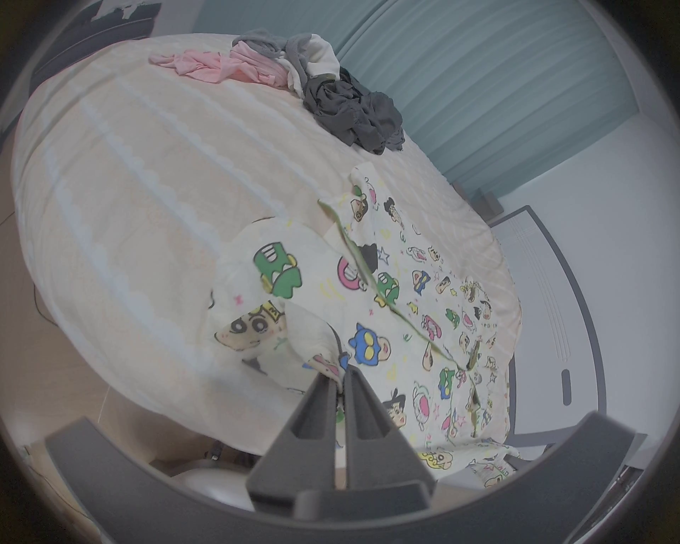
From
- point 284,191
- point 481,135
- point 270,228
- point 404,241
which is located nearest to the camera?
point 270,228

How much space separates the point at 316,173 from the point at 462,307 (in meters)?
0.41

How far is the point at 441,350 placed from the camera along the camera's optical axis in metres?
0.25

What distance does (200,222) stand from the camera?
131 mm

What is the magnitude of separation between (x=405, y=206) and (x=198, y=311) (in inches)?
16.08

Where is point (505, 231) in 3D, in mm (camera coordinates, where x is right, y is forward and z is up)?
(1227, 1035, 296)

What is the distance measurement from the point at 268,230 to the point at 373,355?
0.16m

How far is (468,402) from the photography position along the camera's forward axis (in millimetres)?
249

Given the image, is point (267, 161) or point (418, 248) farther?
point (418, 248)

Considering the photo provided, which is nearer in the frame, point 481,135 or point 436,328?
point 436,328

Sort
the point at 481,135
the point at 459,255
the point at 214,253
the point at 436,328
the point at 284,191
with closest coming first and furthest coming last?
the point at 214,253 → the point at 284,191 → the point at 436,328 → the point at 459,255 → the point at 481,135

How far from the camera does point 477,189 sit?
4.401 ft

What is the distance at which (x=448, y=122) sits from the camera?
984mm

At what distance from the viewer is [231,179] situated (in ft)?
0.54

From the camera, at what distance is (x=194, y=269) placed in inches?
4.62

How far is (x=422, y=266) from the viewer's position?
0.999ft

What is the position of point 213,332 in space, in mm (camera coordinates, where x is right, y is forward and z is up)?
(-88, 111, -42)

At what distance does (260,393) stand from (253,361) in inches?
1.16

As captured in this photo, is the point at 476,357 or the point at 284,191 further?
the point at 476,357

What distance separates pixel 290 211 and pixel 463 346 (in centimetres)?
37.8

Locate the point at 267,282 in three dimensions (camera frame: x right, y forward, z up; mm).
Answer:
(-57, 143, -9)

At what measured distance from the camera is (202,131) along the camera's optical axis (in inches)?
6.21

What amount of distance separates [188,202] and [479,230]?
1.03 m
